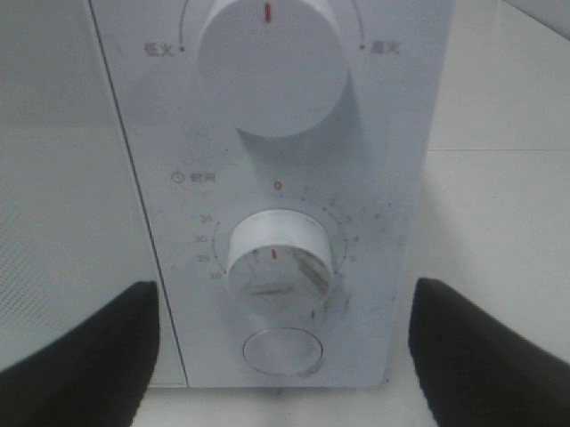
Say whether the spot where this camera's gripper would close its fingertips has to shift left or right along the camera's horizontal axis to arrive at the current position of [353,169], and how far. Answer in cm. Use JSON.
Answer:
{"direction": "right", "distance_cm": 2.2}

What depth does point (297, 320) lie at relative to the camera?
0.614 ft

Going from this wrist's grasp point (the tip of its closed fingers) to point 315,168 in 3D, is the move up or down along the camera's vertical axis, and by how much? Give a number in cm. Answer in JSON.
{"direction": "up", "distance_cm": 4.0}

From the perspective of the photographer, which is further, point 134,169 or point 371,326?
point 371,326

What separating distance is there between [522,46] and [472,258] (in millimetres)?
513

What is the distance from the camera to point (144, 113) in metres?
0.132

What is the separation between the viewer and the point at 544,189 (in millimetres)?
385

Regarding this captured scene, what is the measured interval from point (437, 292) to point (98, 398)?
0.252 feet

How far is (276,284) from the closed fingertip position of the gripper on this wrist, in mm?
30

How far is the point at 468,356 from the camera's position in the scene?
9.0 cm

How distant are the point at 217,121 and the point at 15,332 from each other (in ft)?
0.462

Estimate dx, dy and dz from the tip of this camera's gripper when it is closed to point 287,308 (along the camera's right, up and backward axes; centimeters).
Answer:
(0.1, -0.8, -3.7)

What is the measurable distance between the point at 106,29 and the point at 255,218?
0.235 feet

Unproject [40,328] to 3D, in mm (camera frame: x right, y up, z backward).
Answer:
(-105, -57, -194)

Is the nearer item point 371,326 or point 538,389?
point 538,389

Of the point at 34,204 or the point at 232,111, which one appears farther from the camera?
the point at 34,204

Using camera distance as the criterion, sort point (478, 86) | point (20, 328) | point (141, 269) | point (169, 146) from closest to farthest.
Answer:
point (169, 146)
point (141, 269)
point (20, 328)
point (478, 86)

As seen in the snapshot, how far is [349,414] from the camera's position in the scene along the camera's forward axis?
0.742ft

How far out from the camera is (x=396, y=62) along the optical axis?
12.2 centimetres

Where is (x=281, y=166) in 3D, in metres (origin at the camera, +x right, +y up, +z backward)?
(-0.001, 0.010, -0.142)

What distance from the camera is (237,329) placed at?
0.191 m

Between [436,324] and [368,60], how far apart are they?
7.0 centimetres

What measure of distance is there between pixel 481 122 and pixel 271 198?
15.98 inches

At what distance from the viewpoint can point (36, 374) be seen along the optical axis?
0.241 feet

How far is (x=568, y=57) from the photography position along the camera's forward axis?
0.649 m

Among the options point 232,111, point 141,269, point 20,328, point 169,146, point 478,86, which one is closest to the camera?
point 232,111

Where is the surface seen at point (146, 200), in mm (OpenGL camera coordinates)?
(-47, -1, -151)
